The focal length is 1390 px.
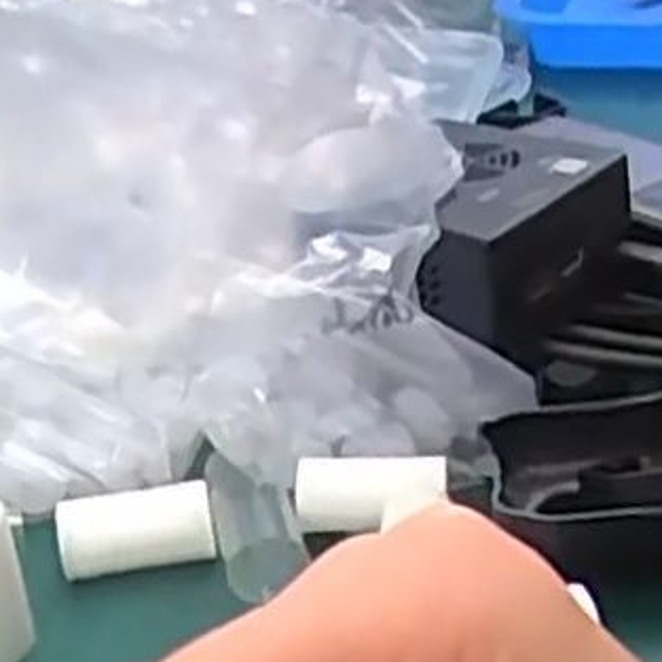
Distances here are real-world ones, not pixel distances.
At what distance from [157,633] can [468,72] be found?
40.4 centimetres

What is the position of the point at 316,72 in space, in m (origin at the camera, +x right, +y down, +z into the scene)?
(-0.003, -0.057, 0.309)

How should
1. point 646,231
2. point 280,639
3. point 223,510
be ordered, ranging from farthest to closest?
point 646,231 > point 223,510 > point 280,639

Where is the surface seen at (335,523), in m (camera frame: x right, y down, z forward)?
(0.001, 0.052, 0.372)

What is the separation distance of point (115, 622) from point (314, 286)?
0.106 metres

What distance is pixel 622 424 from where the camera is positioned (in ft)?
1.238

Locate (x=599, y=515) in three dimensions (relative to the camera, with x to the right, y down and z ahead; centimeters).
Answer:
(6.4, 4.4, 33.1)

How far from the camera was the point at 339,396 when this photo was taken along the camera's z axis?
1.315ft

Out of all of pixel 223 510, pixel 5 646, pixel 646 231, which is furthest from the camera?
pixel 646 231

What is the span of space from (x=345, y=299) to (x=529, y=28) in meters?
0.408

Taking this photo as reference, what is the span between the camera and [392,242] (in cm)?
34.2

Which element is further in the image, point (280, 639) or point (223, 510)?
point (223, 510)

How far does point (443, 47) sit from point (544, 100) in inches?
3.15

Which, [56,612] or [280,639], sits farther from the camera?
[56,612]

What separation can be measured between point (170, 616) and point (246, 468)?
0.193ft

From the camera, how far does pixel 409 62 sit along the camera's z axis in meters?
0.695

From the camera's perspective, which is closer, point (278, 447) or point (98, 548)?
point (98, 548)

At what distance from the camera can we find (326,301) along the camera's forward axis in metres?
0.329

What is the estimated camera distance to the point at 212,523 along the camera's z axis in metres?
0.370

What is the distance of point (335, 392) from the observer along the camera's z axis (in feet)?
1.314

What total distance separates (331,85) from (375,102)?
0.012m

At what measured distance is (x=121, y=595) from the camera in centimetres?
36.4

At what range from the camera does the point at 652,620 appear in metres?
0.335
